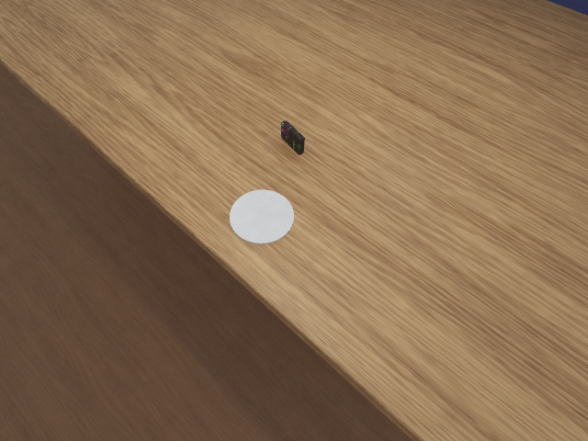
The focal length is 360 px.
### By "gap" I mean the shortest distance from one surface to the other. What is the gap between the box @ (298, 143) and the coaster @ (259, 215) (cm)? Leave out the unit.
9.1

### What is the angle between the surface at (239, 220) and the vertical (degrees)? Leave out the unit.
90

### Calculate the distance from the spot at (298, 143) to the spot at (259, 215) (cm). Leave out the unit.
14.5

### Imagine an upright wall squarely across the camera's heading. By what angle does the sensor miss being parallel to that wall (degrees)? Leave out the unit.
57

